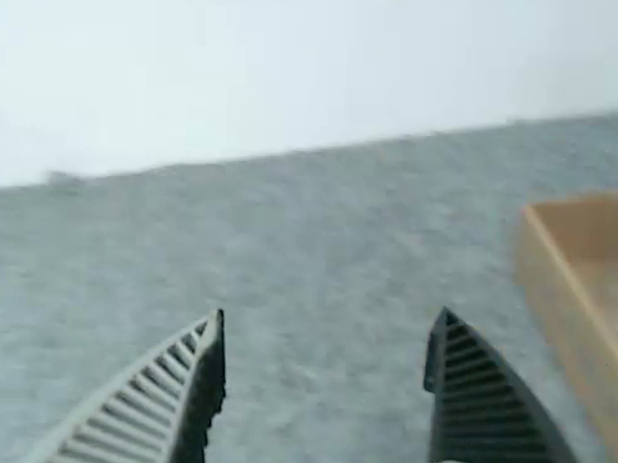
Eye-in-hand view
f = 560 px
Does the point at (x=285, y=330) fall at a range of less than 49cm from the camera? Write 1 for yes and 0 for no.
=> 1
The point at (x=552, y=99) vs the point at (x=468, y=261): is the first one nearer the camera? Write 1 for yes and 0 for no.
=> 0
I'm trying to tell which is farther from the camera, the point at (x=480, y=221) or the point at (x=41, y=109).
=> point at (x=41, y=109)
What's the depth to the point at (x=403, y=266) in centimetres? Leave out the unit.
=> 36.1
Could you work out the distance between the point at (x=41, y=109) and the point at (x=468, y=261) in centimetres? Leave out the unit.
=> 36.3
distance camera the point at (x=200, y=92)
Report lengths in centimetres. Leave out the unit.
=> 47.2
